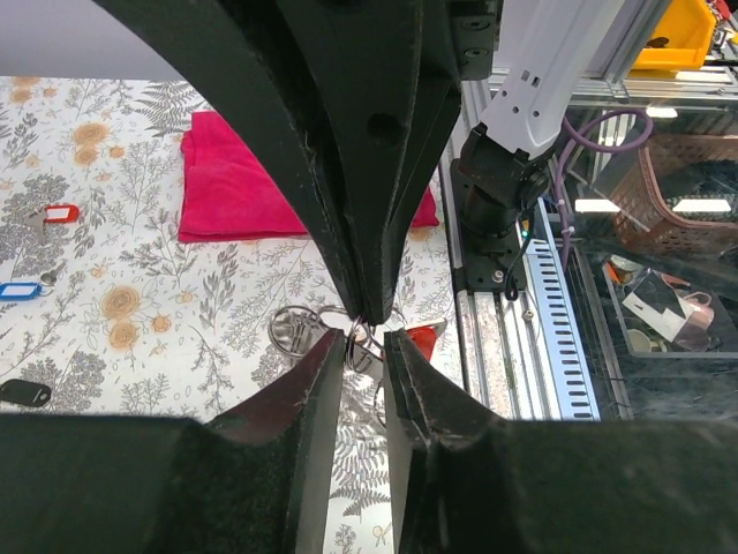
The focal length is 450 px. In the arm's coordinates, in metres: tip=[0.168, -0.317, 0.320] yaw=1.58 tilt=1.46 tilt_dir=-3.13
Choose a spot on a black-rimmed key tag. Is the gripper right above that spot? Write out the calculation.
Black-rimmed key tag: at (16, 391)
Going straight down, the gripper lands at: (360, 338)
Error right in the image ~ -0.327 m
Error up in the image ~ 0.081 m, after correcting for the viewing angle (in raw pixels, the point is below the landing spot)
Image right, in the arm's axes = (cos(yaw), sin(yaw)) = (cos(1.58), sin(1.58)) = (-0.009, 1.000)
Image up, in the arm's axes = (-sin(yaw), cos(yaw)) = (-1.000, -0.009)
Move = error right * image right + error up * image up = -0.327 * (-0.009, 1.000) + 0.081 * (-1.000, -0.009) = (-0.078, -0.328) m
Target = tip + move = (0.168, -0.317) + (-0.078, -0.328) = (0.090, -0.645) m
Length of the move = sqrt((-0.078)**2 + (-0.328)**2) = 0.337 m
Lined up (within 0.02 m)? 0.337 >= 0.02, so no
